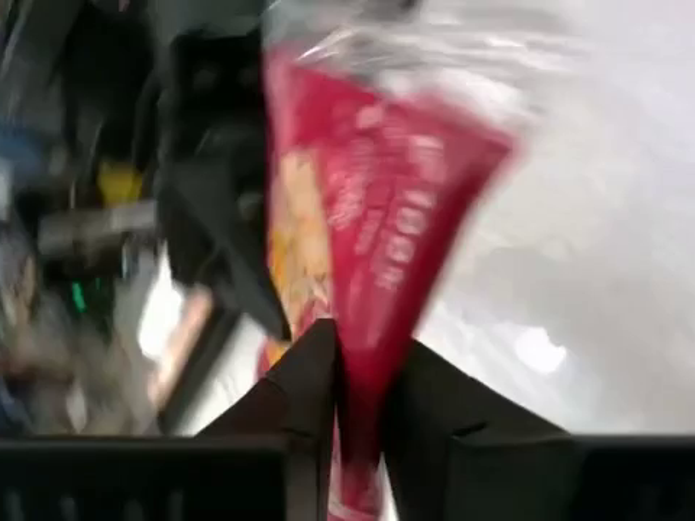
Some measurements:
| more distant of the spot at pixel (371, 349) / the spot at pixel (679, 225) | The spot at pixel (679, 225) |
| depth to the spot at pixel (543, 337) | 0.281 meters |
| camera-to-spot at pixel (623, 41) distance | 0.303 meters |
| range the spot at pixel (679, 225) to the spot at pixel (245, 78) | 0.223 meters |
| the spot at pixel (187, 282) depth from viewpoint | 0.195 meters |
